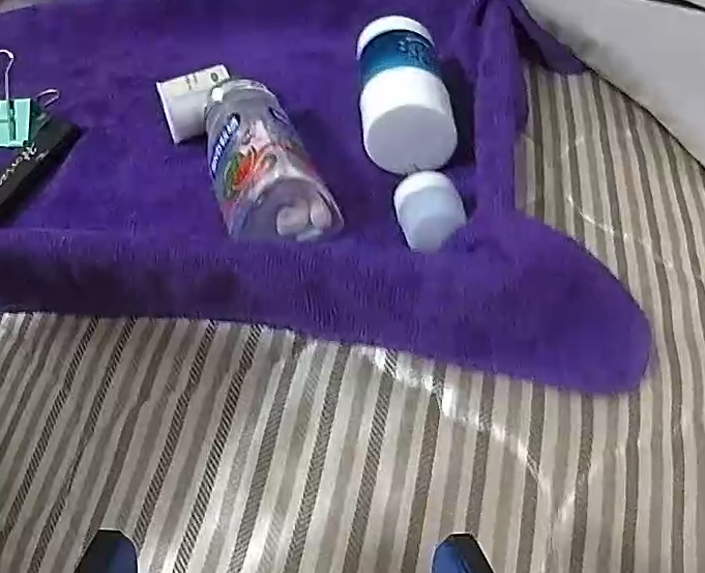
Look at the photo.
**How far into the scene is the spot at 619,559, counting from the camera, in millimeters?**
Somewhere near 156 mm.

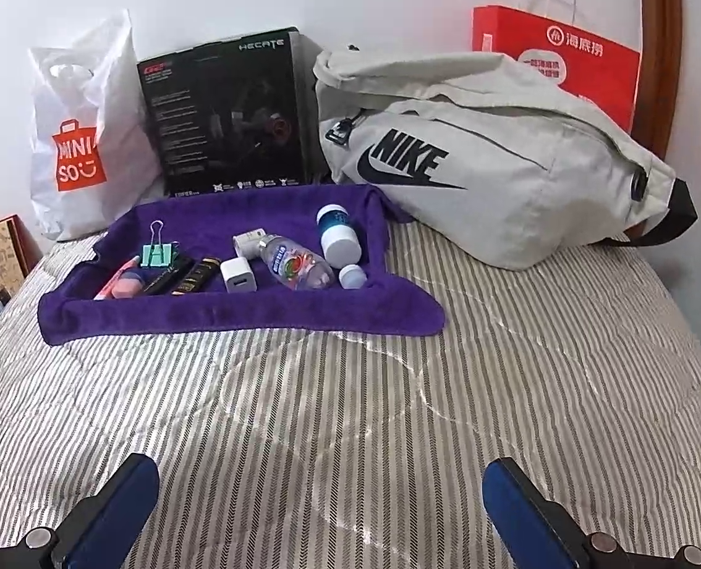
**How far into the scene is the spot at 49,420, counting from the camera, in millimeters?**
Somewhere near 245 mm.

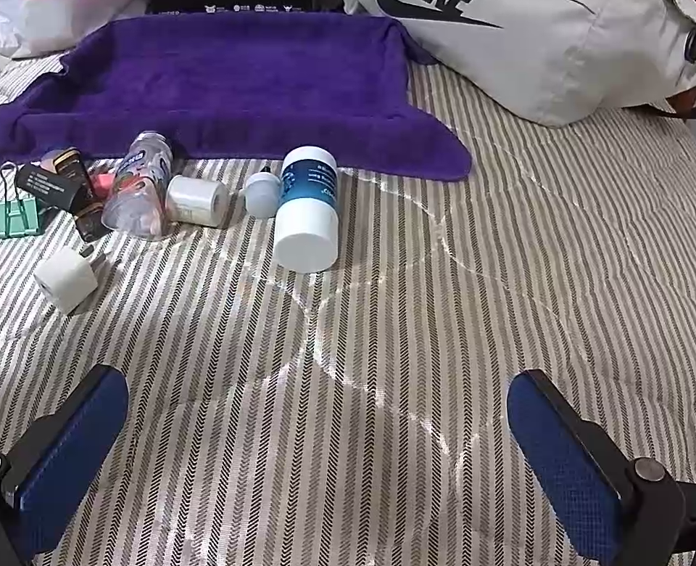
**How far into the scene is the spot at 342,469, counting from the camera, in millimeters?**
Somewhere near 192 mm.

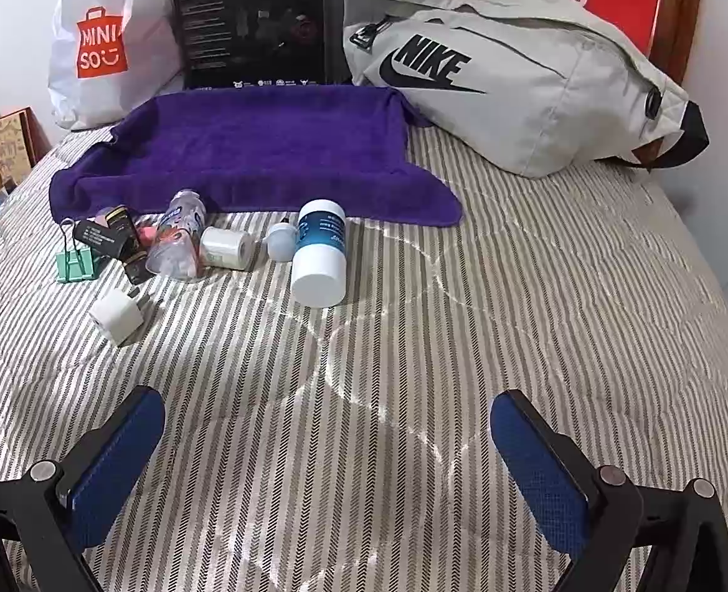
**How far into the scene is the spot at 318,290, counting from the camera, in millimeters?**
Somewhere near 243 mm.

